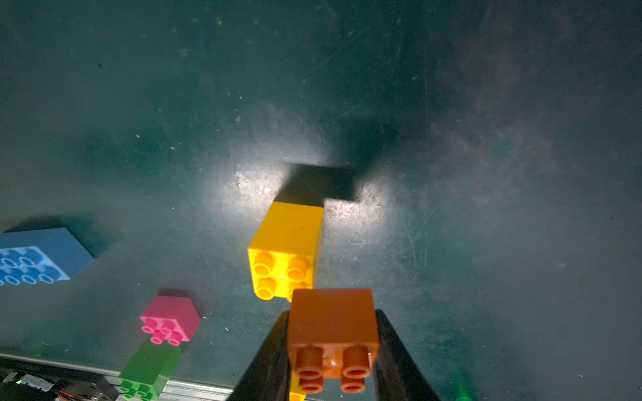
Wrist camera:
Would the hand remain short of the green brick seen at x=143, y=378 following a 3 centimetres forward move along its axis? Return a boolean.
True
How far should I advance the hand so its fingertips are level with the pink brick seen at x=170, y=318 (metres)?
0.061
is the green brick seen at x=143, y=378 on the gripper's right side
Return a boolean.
False
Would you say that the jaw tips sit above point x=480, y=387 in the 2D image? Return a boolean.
True
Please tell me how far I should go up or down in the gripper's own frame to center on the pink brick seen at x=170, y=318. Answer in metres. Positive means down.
0.078
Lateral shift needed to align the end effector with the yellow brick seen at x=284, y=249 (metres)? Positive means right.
-0.020
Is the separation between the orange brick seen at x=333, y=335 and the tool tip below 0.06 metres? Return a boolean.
True
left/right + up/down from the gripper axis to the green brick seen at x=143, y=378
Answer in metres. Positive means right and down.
-0.171, 0.148
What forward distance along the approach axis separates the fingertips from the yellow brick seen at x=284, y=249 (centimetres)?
2.4
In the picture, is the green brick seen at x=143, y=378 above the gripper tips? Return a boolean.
False
